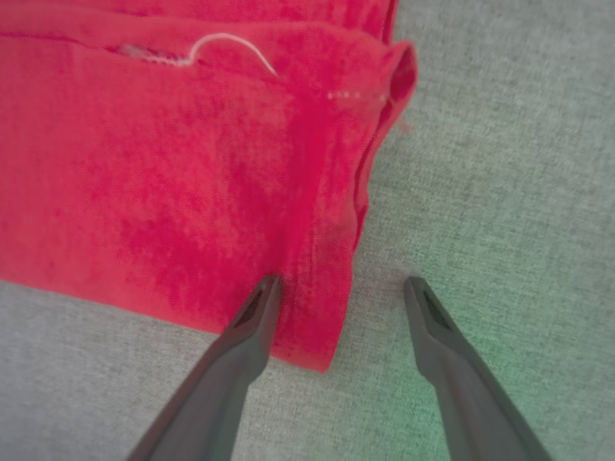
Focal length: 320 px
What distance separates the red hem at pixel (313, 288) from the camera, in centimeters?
Approx. 9.7 cm
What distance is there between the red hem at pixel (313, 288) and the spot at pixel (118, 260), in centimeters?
Approx. 6.3 cm
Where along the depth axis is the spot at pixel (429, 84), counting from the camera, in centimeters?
Approx. 9.1 cm
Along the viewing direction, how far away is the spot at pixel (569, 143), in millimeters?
Approx. 87 mm
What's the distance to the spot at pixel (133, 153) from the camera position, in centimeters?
Approx. 10.1 cm
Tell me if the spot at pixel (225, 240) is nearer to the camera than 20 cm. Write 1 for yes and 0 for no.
1
